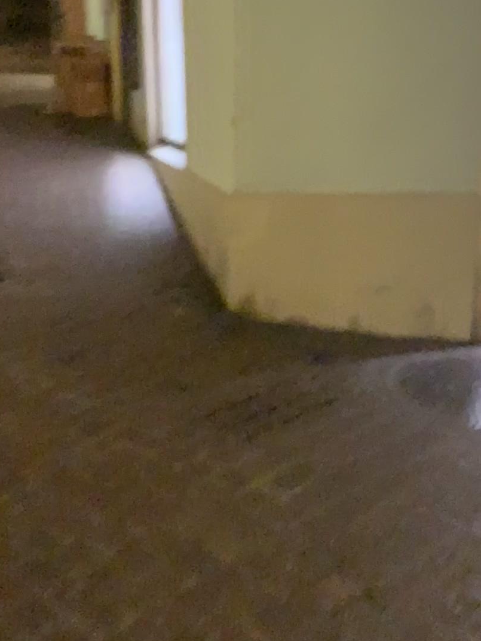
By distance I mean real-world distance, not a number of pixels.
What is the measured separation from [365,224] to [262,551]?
1.95 meters

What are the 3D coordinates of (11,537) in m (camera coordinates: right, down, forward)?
(-0.56, 0.53, 2.37)

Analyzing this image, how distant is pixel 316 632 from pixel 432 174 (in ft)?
7.79

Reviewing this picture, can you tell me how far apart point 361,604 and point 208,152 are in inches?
109

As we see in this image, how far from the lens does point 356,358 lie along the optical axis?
3.72 metres

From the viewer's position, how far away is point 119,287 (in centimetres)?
438

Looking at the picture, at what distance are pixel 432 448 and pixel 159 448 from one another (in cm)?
85

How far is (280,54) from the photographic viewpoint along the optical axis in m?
3.87

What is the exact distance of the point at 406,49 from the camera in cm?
385

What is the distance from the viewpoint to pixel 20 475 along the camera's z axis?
2675mm

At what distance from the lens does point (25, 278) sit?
14.7 ft

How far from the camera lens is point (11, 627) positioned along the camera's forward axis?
2042 mm

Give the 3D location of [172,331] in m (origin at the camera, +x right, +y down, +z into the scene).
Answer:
(-0.27, 0.05, 3.85)

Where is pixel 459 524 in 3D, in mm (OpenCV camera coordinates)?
(580, 540, 2518)

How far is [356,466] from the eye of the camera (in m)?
2.82

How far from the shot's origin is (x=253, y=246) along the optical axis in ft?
13.1
